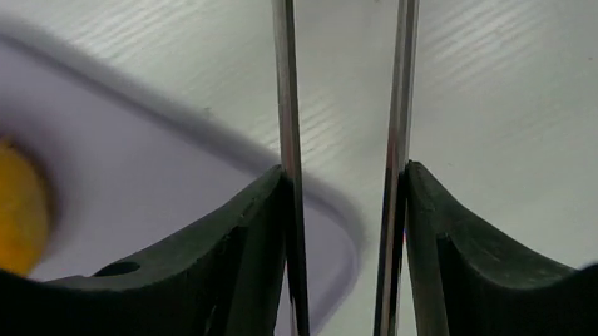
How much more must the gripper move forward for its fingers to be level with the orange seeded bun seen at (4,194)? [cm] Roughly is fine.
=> 2 cm
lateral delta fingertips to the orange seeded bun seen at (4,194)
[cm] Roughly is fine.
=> left: 14 cm
